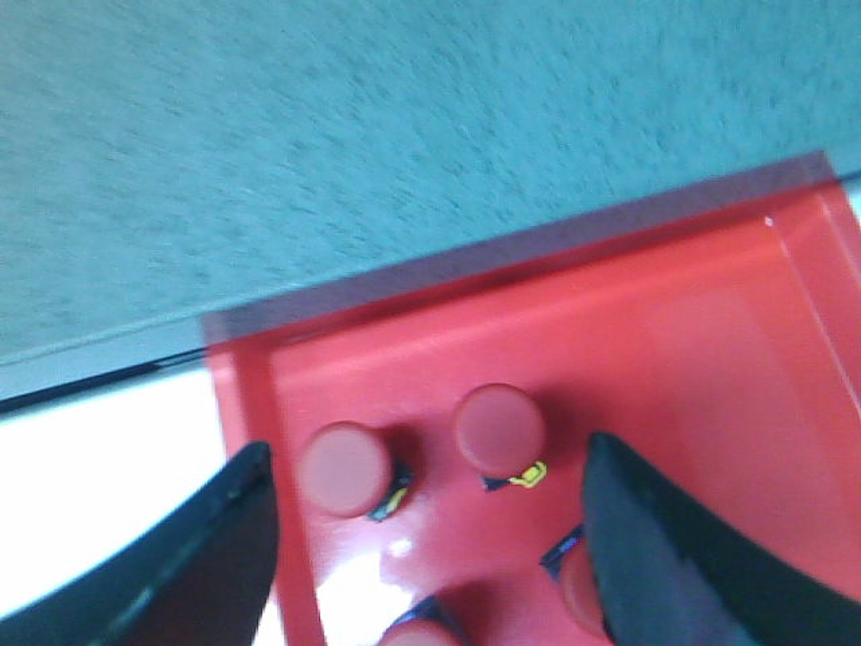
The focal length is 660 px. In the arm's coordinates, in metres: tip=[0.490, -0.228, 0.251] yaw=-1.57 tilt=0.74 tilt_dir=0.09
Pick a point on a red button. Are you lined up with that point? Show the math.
Red button: pixel (501, 431)
Going straight down, the gripper lands at: (482, 543)
Gap right in the picture ≈ 0.012 m
Gap up in the picture ≈ 0.039 m
Picture right, in the arm's axes = (cos(yaw), sin(yaw)) = (cos(-1.57), sin(-1.57)) = (0.001, -1.000)
Picture up, in the arm's axes = (-sin(yaw), cos(yaw)) = (1.000, 0.001)
Move = gap right × picture right + gap up × picture up = 0.012 × (0.001, -1.000) + 0.039 × (1.000, 0.001) = (0.039, -0.012) m
New position = tip + move = (0.490, -0.228) + (0.039, -0.012) = (0.529, -0.240) m
Distance to move = √(0.039² + (-0.012)²) = 0.041 m
Lined up (within 0.02 m)? 0.041 ≥ 0.02, so no
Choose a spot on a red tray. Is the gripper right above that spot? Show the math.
Red tray: pixel (694, 337)
Going straight down, the gripper lands at: (482, 543)
Gap right in the picture ≈ 0.115 m
Gap up in the picture ≈ 0.099 m
Picture right, in the arm's axes = (cos(yaw), sin(yaw)) = (cos(-1.57), sin(-1.57)) = (0.001, -1.000)
Picture up, in the arm's axes = (-sin(yaw), cos(yaw)) = (1.000, 0.001)
Move = gap right × picture right + gap up × picture up = 0.115 × (0.001, -1.000) + 0.099 × (1.000, 0.001) = (0.099, -0.115) m
New position = tip + move = (0.490, -0.228) + (0.099, -0.115) = (0.589, -0.343) m
Distance to move = √(0.099² + (-0.115)²) = 0.152 m
Lined up (within 0.02 m)? 0.152 ≥ 0.02, so no
